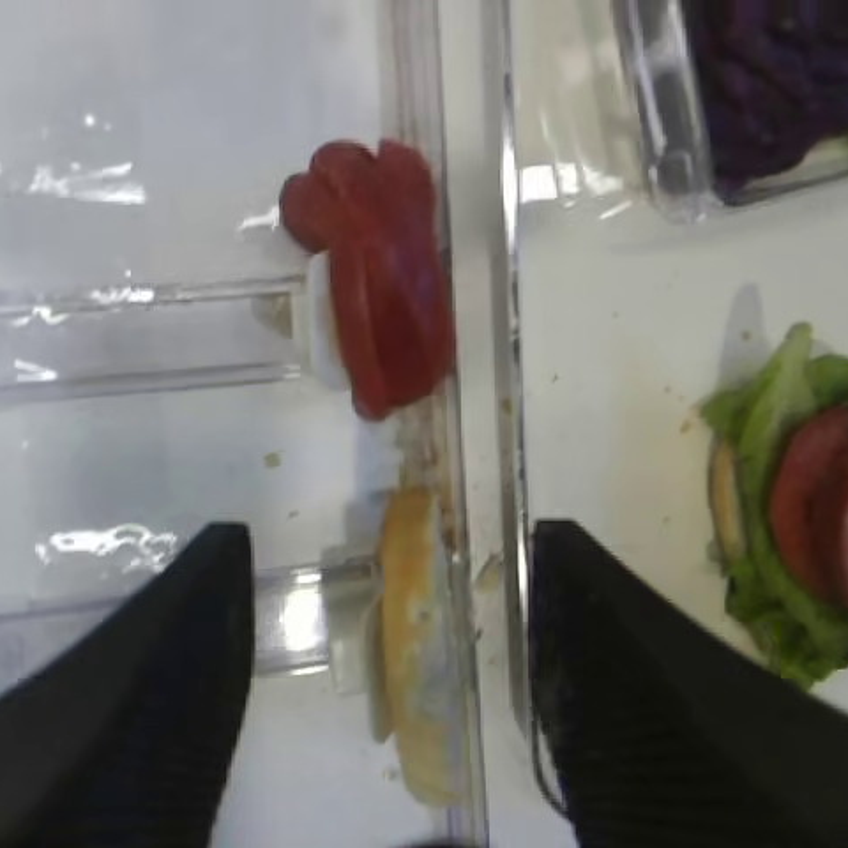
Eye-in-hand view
Still short of the glossy bright red tomato slices at (377, 272) after the jaws advance 0.3 m straight ahead? (Y/N) -> N.
I'd like to know the vertical offset, gripper frame, from my fingers' line to the glossy bright red tomato slices at (377, 272). Tell me briefly. -> It's 0.012 m up.
